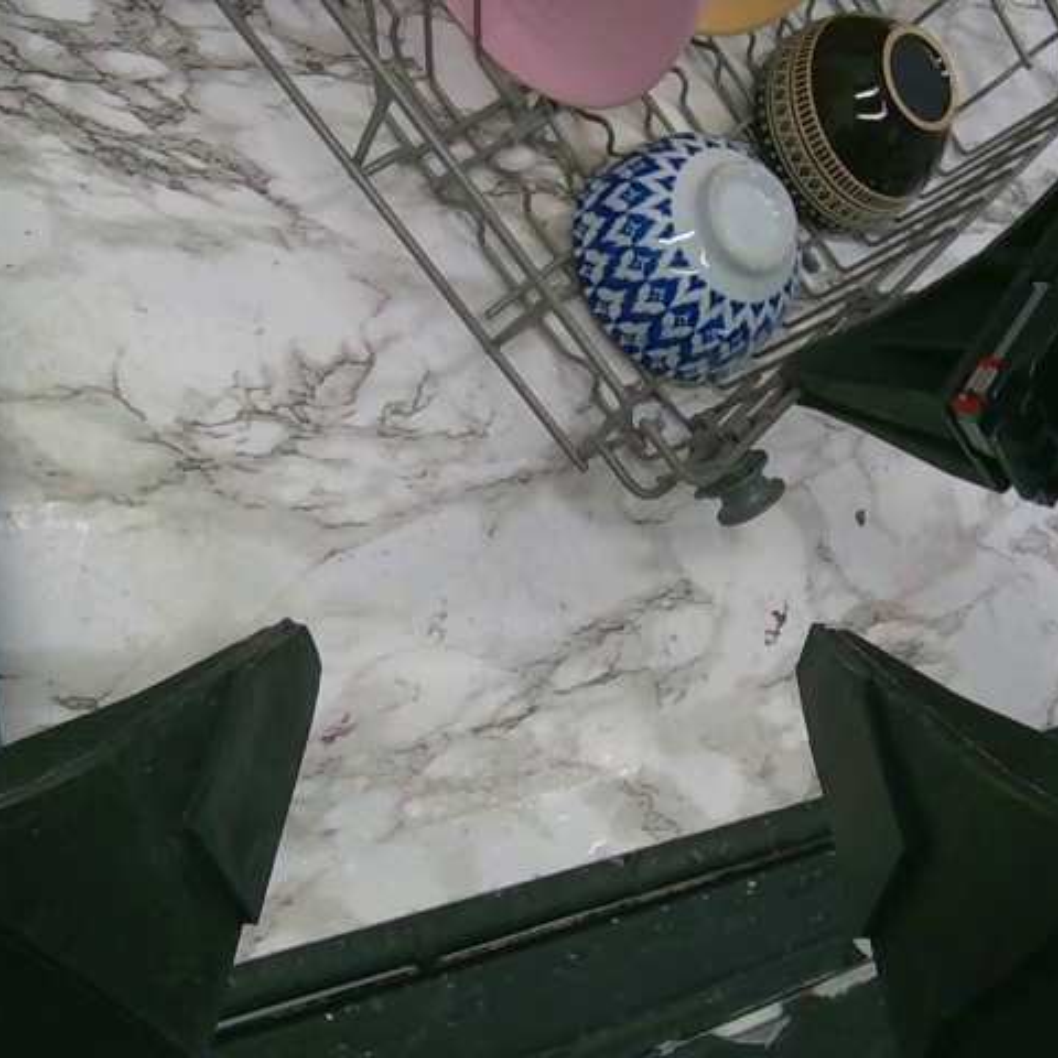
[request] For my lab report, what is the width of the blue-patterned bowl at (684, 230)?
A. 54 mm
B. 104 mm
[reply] B
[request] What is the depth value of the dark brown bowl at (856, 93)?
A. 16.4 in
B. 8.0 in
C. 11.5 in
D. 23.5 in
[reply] A
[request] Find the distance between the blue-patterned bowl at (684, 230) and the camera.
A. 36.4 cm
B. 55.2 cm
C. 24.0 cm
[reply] A
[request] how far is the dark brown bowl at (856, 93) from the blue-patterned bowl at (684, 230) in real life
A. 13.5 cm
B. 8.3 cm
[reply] A
